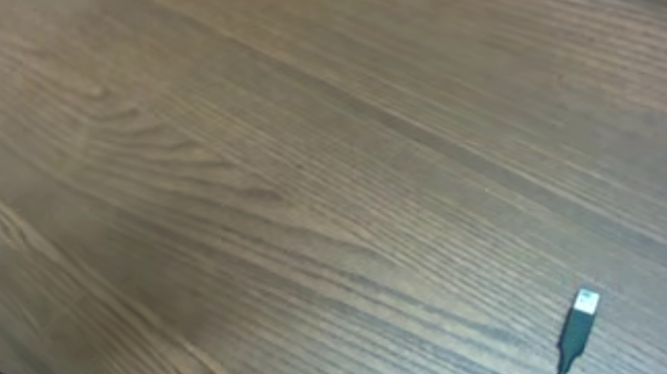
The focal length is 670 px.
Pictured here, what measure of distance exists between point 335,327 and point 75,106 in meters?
0.288

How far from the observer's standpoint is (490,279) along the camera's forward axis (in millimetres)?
425

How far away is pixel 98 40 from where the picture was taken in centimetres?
56.8

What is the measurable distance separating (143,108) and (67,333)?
0.607 ft

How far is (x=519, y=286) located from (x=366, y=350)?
0.102 m

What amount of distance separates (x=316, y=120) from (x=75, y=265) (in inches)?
8.16

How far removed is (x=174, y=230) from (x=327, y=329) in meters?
0.136

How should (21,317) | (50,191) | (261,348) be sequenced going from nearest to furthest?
(261,348)
(21,317)
(50,191)

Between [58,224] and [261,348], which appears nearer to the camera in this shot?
[261,348]

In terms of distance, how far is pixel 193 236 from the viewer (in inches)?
18.62

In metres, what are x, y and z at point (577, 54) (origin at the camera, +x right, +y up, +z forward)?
(0.166, 0.090, 0.484)

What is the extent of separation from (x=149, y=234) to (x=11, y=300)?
11.6 centimetres

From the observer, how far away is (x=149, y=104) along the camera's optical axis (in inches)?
20.84

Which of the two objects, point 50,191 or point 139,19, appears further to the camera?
point 139,19

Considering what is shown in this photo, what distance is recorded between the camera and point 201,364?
0.431 meters

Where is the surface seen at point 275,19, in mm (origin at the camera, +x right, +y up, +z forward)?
(-47, 132, 543)

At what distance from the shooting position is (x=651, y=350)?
1.288ft

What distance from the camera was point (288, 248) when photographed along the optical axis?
457 millimetres

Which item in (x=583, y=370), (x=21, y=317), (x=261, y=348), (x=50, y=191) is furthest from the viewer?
(x=50, y=191)

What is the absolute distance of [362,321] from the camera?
16.80 inches

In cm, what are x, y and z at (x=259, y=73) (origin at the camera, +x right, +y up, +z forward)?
(-5.8, 8.7, 52.4)

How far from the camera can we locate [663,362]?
38.9cm
